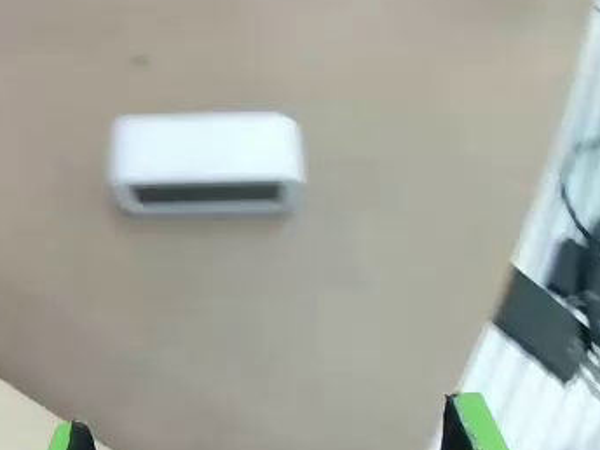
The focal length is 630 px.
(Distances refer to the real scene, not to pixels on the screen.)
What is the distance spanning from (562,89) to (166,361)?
1.438 feet

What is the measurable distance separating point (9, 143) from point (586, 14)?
58.5cm

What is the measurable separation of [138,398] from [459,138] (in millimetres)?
342

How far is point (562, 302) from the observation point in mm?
648

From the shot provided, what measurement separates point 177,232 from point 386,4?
0.295m

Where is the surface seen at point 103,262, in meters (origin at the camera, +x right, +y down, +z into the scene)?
(-0.151, 0.029, 0.470)

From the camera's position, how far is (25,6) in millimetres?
532

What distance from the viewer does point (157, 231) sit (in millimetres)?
482

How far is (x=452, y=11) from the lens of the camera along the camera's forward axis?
0.580 m

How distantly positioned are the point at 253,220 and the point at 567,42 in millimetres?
372

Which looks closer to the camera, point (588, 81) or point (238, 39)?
point (238, 39)

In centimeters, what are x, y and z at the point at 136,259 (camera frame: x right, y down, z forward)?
(-12.5, 2.6, 47.3)

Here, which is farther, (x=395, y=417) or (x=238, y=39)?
(x=238, y=39)

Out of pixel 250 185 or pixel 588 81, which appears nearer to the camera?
pixel 250 185

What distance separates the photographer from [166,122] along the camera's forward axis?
43.3 cm

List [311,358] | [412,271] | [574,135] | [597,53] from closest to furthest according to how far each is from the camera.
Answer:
[311,358]
[412,271]
[574,135]
[597,53]

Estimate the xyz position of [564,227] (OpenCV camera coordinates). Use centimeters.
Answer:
(30.3, 0.1, 68.1)

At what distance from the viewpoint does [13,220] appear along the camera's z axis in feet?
1.545

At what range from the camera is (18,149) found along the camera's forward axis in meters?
0.489

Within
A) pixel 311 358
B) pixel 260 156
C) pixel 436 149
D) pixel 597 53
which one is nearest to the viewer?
pixel 260 156

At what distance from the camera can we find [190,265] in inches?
18.78

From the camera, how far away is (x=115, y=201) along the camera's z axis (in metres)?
0.485

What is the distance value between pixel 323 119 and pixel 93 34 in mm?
221
